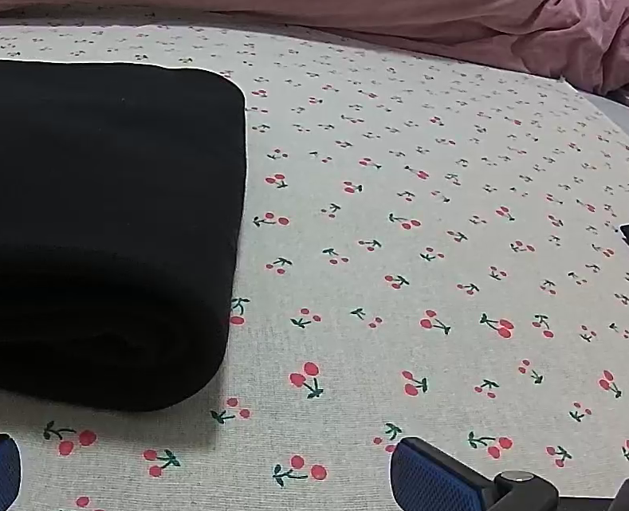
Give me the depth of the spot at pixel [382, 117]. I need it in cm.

44.6 centimeters or so.

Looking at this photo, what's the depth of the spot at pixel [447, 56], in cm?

Close to 67.0 centimeters.

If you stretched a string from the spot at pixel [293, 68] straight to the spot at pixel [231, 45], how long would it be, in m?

Looks like 0.073 meters.

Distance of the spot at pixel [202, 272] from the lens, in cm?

Looks like 17.3 centimeters.

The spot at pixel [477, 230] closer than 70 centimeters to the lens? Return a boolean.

True

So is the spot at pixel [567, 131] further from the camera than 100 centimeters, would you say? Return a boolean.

False

